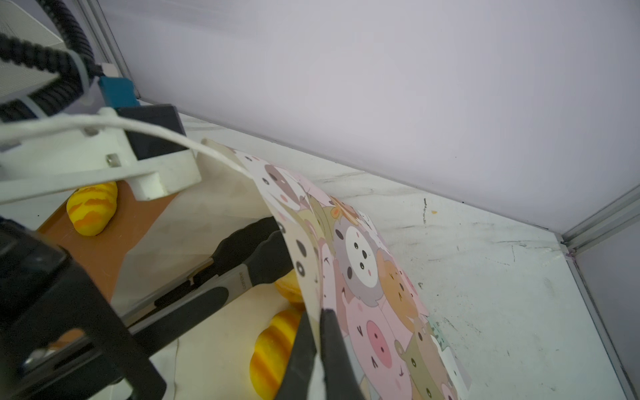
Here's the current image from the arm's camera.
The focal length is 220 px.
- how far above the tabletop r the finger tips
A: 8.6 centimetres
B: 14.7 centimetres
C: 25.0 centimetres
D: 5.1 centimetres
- C: 25.0 centimetres
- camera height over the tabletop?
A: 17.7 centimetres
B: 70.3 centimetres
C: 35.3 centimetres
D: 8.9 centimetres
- C: 35.3 centimetres
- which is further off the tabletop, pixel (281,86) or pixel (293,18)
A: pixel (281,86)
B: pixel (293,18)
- B: pixel (293,18)
